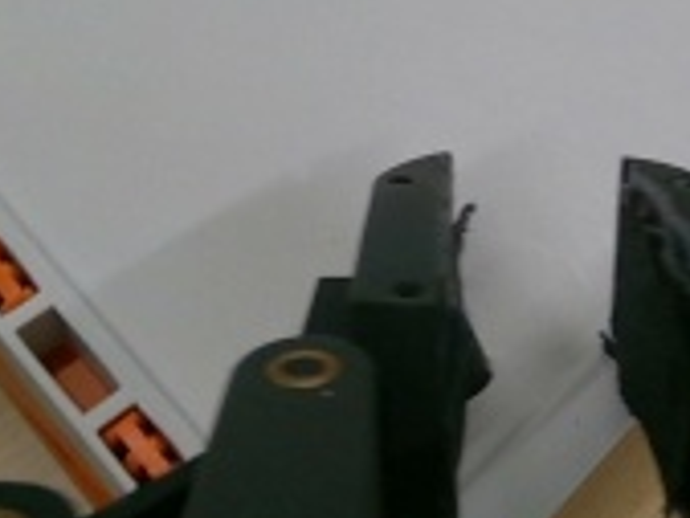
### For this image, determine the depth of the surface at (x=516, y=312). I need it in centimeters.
Somewhere near 12.4 cm.

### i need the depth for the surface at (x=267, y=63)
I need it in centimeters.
That's 15.0 cm.

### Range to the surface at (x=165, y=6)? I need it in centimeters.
Roughly 15.3 cm.

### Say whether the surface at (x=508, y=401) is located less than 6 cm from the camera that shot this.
nope

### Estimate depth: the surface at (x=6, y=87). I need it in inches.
The surface at (x=6, y=87) sits about 5.4 in away.

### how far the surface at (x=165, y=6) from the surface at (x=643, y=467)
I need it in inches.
8.3 in or so.

